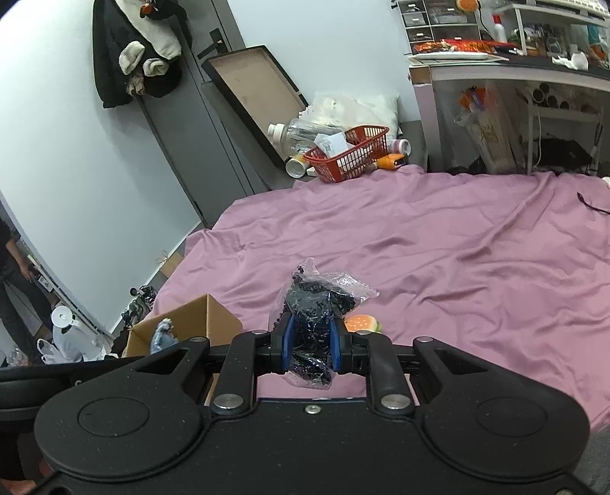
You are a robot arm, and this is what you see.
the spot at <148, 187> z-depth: 1.37 m.
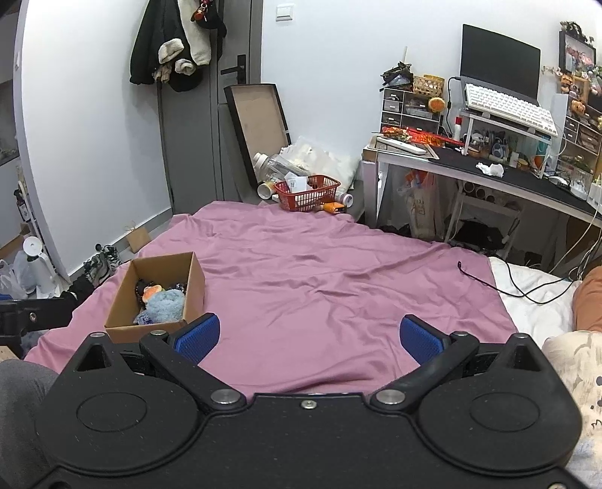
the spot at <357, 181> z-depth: 1.20 m.
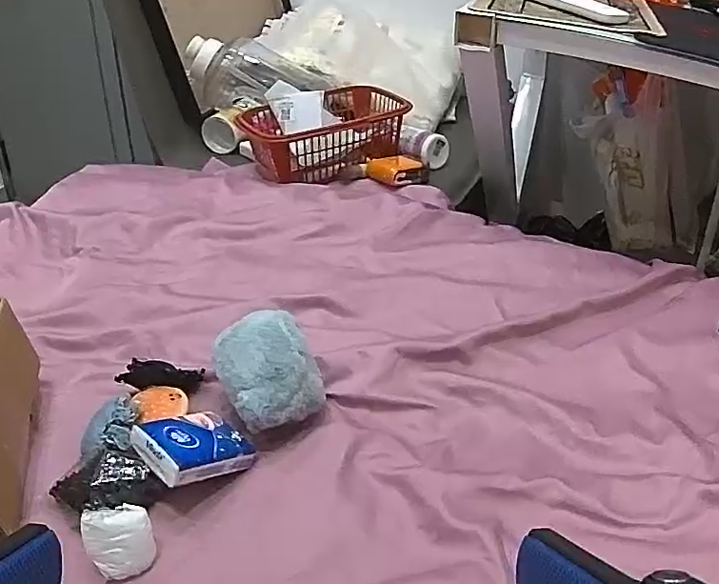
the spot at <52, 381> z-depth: 0.58 m.
